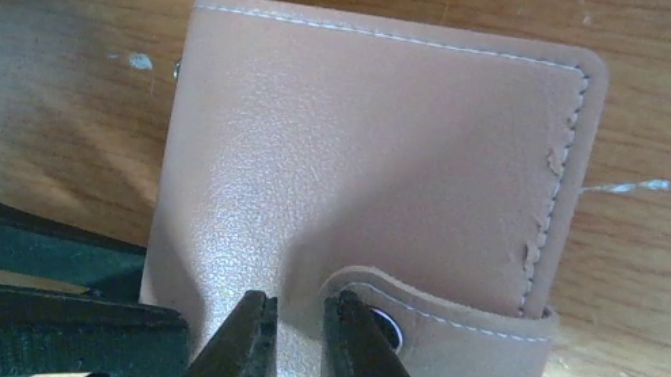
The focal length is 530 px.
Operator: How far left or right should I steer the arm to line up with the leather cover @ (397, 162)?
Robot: Right: 1.6 cm
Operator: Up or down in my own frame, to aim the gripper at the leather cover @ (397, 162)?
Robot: Up
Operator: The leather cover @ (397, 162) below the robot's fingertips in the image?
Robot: No
